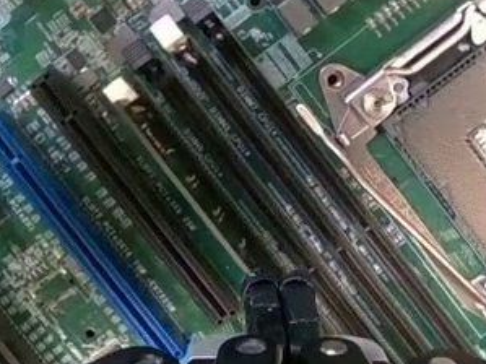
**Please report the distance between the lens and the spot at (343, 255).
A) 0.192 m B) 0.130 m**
A

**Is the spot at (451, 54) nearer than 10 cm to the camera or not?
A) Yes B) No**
B

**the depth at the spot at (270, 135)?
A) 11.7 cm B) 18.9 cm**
B

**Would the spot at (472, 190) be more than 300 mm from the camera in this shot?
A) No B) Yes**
A

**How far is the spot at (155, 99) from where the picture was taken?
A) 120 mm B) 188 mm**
B

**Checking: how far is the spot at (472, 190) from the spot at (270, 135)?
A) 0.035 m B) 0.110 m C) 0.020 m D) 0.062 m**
D

